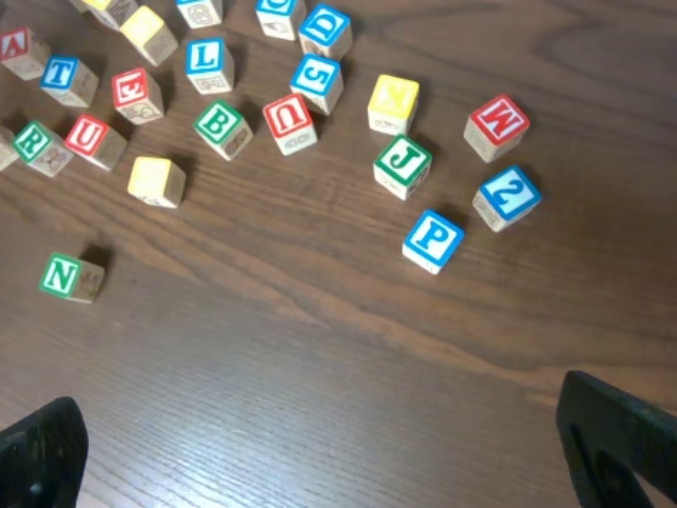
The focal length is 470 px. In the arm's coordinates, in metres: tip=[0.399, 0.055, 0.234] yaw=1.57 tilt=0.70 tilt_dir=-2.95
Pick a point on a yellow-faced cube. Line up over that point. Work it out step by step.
Yellow-faced cube: pixel (158, 178)
Spot straight below the gripper: (361, 393)
Gap right in the image ≈ -0.150 m
Gap up in the image ≈ 0.156 m
Image right, in the arm's axes = (cos(yaw), sin(yaw)) = (cos(1.57), sin(1.57)) = (0.001, 1.000)
Image up, in the arm's axes = (-sin(yaw), cos(yaw)) = (-1.000, 0.001)
Move = gap right × image right + gap up × image up = -0.150 × (0.001, 1.000) + 0.156 × (-1.000, 0.001) = (-0.156, -0.150) m
Goal = tip + move = (0.399, 0.055) + (-0.156, -0.150) = (0.243, -0.095) m
Distance to move = √((-0.156)² + (-0.150)²) = 0.216 m
Lined up already (within 0.02 m)? 0.216 ≥ 0.02, so no
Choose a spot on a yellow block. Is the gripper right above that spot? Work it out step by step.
Yellow block: pixel (392, 102)
Spot straight below the gripper: (361, 393)
Gap right in the image ≈ 0.028 m
Gap up in the image ≈ 0.202 m
Image right, in the arm's axes = (cos(yaw), sin(yaw)) = (cos(1.57), sin(1.57)) = (0.001, 1.000)
Image up, in the arm's axes = (-sin(yaw), cos(yaw)) = (-1.000, 0.001)
Move = gap right × image right + gap up × image up = 0.028 × (0.001, 1.000) + 0.202 × (-1.000, 0.001) = (-0.202, 0.028) m
Goal = tip + move = (0.399, 0.055) + (-0.202, 0.028) = (0.197, 0.083) m
Distance to move = √((-0.202)² + 0.028²) = 0.204 m
Lined up (within 0.02 m)? 0.204 ≥ 0.02, so no
